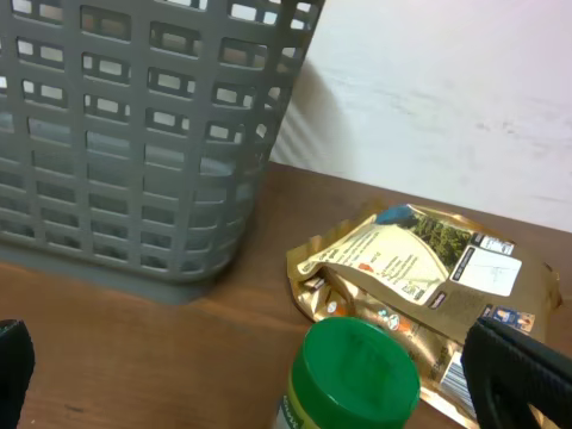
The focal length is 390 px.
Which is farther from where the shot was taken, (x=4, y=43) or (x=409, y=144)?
(x=409, y=144)

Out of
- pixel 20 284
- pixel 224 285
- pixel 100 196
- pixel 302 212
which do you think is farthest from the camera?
pixel 302 212

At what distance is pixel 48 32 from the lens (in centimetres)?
18.8

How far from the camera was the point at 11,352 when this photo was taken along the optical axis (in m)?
0.081

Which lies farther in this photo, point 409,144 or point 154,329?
point 409,144

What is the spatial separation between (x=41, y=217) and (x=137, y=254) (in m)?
0.072

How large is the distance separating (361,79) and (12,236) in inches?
18.68

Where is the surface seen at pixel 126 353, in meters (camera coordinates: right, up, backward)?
(-0.114, -0.100, -0.268)

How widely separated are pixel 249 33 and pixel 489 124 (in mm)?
505

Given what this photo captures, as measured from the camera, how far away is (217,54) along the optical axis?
0.196 m

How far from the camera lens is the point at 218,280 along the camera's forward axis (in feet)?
1.177

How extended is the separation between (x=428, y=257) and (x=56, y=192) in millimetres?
311

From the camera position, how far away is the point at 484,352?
0.091 metres

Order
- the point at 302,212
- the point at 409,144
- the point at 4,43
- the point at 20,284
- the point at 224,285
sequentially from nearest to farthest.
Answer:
the point at 4,43, the point at 20,284, the point at 224,285, the point at 302,212, the point at 409,144

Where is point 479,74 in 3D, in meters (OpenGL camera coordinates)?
(0.265, 0.193, -0.554)

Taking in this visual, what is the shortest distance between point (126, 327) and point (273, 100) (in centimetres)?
20.0

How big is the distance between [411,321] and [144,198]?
211 mm

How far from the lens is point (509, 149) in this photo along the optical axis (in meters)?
0.605

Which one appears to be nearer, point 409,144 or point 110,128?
point 110,128

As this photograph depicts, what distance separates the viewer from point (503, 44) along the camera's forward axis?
534mm

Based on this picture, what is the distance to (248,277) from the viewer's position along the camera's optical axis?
37.3 cm

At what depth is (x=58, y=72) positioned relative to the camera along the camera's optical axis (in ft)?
0.658

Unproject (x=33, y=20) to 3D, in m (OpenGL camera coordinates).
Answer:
(-0.129, 0.099, -0.185)
